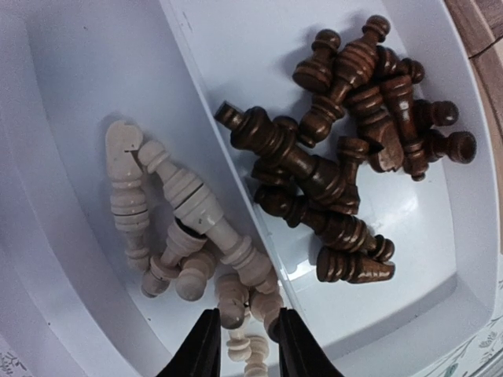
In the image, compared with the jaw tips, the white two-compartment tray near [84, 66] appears higher.
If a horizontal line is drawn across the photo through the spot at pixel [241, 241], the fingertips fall below it.
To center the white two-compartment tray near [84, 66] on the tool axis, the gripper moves 79 mm left and 94 mm up.
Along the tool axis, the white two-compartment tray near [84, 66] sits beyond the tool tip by 54 mm.
